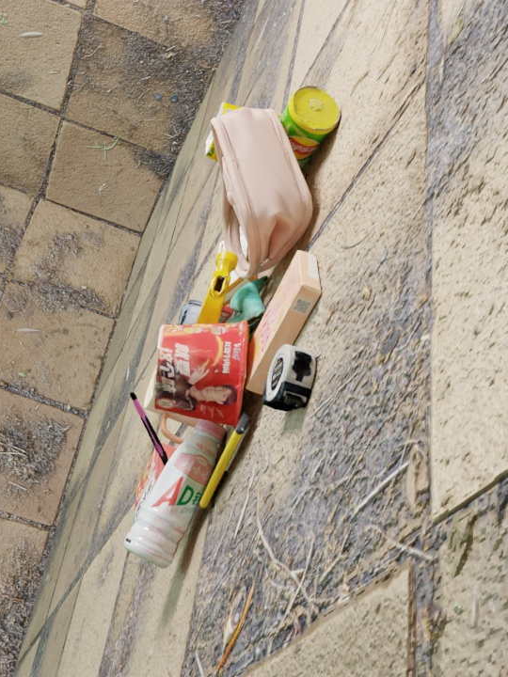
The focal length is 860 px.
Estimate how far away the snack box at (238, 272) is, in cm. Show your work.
Edges: (222, 239), (228, 302)
Actual size across the view ≈ 10.0 cm
Size in pixels = √((228 − 222)² + (302 − 239)²) = 63 px
Distance = focal length × actual size ÷ size in pixels = 860 × 10.0 ÷ 63 = 136.5 cm
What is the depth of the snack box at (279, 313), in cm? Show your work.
Edges: (316, 258), (246, 389)
Actual size across the view ≈ 17.5 cm
Size in pixels = √((316 − 246)² + (389 − 258)²) = 149 px
Distance = focal length × actual size ÷ size in pixels = 860 × 17.5 ÷ 149 = 101.0 cm
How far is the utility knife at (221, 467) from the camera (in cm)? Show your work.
Edges: (246, 414), (202, 508)
Actual size across the view ≈ 12.9 cm
Size in pixels = √((246 − 202)² + (508 − 414)²) = 104 px
Distance = focal length × actual size ÷ size in pixels = 860 × 12.9 ÷ 104 = 106.7 cm
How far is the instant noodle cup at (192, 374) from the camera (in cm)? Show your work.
Edges: (222, 322), (222, 425)
Actual size across the view ≈ 12.9 cm
Size in pixels = 425 − 322 = 103 px
Distance = focal length × actual size ÷ size in pixels = 860 × 12.9 ÷ 103 = 107.7 cm
